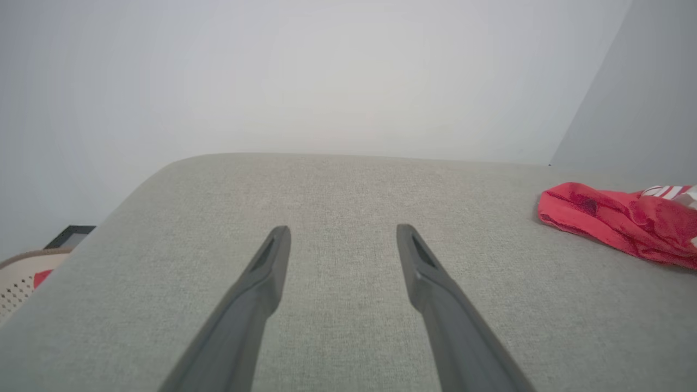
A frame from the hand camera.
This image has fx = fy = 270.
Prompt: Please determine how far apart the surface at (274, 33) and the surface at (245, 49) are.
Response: About 6.5 cm.

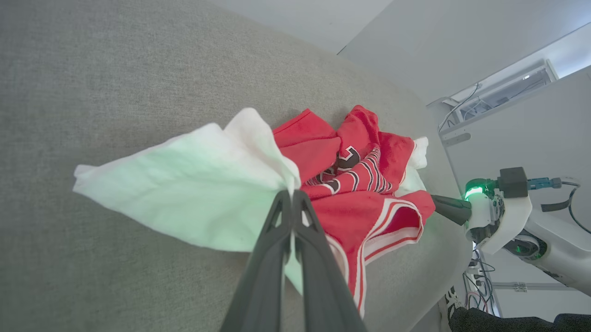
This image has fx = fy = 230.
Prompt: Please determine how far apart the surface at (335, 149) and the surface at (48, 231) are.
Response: About 24.2 cm.

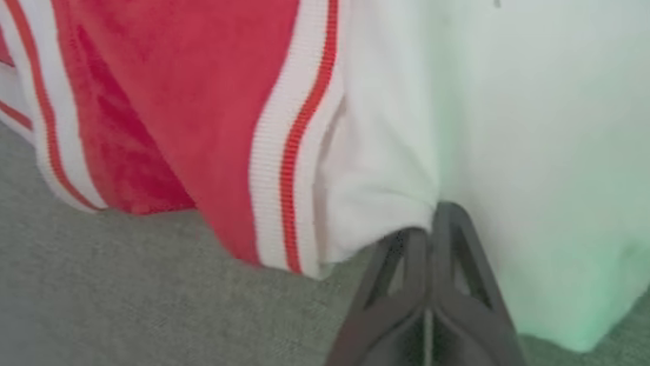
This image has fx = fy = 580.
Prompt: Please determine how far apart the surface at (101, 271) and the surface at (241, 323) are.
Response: About 4.9 cm.

